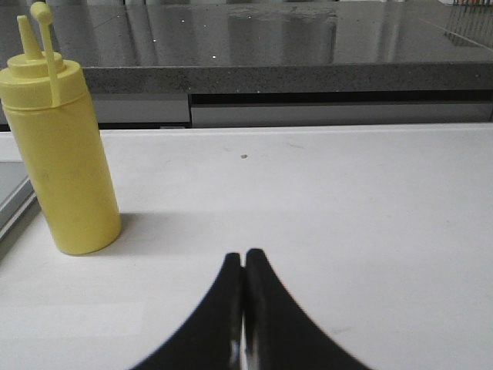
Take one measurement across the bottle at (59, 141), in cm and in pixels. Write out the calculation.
True size ≈ 20.0 cm
Endpoints: (18, 16), (95, 249)
Size in pixels = √((95 - 18)² + (249 - 16)²) = 245 px
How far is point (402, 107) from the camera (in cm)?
57.4
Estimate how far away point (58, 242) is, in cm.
34.6
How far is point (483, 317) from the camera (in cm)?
28.6
